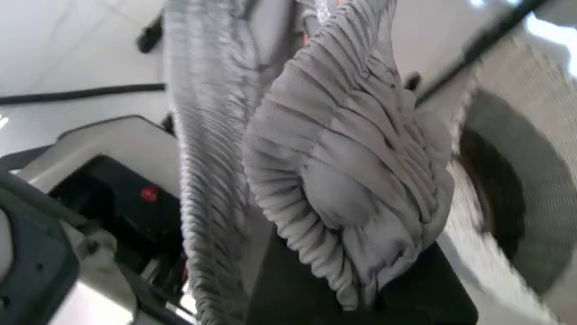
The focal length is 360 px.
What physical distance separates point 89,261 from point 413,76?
3.409ft

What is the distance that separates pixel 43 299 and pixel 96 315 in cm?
5.7

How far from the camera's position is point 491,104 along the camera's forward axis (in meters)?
0.804

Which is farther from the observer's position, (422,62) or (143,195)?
(422,62)

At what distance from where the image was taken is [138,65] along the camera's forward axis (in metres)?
1.054

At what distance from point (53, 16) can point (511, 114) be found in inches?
49.90

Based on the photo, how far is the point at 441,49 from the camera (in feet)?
3.772

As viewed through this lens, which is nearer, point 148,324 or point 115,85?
point 148,324

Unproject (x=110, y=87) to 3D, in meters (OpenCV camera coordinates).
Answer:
(-0.503, -0.212, 1.032)

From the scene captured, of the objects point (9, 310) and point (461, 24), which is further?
point (461, 24)

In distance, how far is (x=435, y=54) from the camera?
1.145 meters

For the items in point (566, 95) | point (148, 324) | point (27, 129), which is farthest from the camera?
point (27, 129)

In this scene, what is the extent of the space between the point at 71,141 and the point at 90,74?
1.289ft

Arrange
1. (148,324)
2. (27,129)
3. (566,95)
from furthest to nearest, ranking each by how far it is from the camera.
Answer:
(27,129)
(566,95)
(148,324)

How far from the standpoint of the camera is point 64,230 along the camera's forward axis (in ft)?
1.033

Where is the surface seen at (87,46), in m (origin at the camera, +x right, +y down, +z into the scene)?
(-0.580, -0.337, 1.052)

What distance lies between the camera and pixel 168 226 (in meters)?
0.721

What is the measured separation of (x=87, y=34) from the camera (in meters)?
1.059

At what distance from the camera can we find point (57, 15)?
1.061m

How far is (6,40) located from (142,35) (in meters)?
0.372

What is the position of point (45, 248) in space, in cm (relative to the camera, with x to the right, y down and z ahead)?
(-19.2, 6.8, 29.5)

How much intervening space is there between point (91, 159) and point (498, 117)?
0.888 metres

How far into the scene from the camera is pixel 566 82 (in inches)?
25.01
